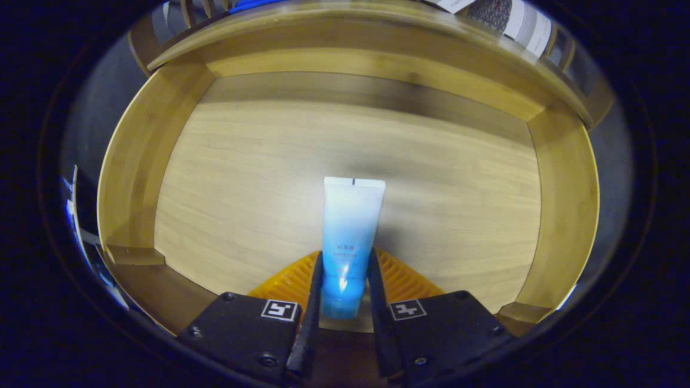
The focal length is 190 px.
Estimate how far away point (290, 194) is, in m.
0.168
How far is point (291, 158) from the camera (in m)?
0.177
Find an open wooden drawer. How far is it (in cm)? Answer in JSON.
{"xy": [344, 156], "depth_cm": 17.9}
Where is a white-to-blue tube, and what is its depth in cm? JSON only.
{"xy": [350, 239], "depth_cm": 12.0}
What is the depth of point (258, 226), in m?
0.158
